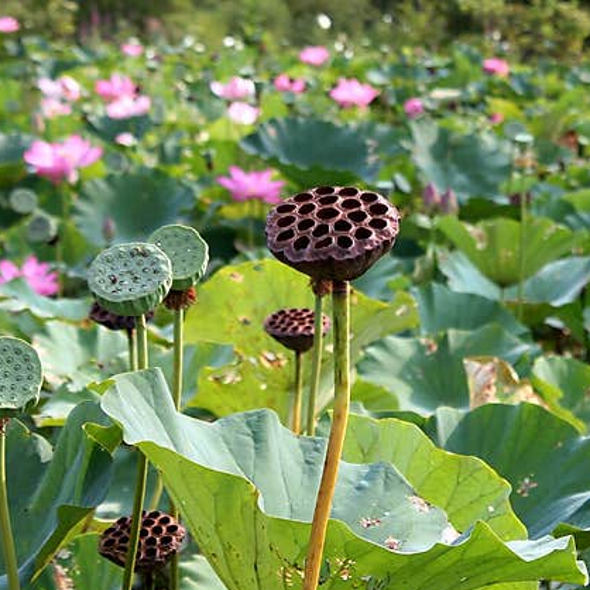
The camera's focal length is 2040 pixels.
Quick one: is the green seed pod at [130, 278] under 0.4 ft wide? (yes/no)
yes
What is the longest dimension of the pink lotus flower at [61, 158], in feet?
0.6 ft.
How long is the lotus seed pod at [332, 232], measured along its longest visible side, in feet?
I'd put the lotus seed pod at [332, 232] at 0.4 ft.
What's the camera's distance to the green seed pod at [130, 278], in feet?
I'd estimate 6.2 ft.
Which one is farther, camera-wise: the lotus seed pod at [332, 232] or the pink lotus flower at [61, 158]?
That's the pink lotus flower.
